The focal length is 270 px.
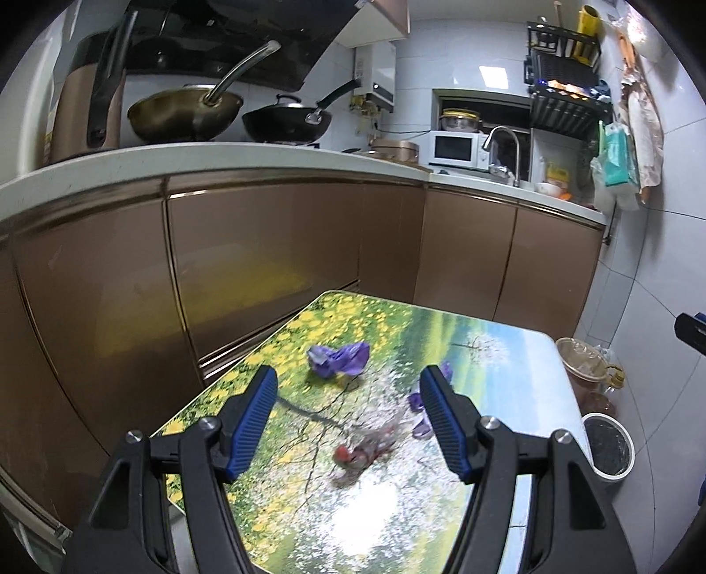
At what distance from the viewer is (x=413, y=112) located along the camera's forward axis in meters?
1.535

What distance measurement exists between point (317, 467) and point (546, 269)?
1232 mm

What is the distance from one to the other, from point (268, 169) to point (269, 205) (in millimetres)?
73

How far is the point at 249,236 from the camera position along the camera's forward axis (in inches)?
18.71

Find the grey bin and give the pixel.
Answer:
(608, 446)

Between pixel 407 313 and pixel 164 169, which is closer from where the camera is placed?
pixel 164 169

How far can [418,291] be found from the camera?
4.676 ft

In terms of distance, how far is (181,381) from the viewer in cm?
41.7

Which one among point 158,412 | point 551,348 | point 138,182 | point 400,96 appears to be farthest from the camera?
point 400,96

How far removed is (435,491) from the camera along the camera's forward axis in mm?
229

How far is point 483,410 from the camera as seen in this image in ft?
1.112

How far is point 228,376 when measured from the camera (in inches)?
15.31

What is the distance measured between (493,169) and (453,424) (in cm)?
174.6

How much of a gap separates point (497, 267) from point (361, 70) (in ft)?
4.590

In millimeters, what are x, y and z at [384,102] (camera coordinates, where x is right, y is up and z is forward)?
(228, 1264, 1413)

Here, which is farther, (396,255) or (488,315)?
(488,315)

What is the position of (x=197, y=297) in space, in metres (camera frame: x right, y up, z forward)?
(-0.264, 0.000, 0.416)

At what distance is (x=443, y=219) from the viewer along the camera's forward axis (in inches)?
47.79
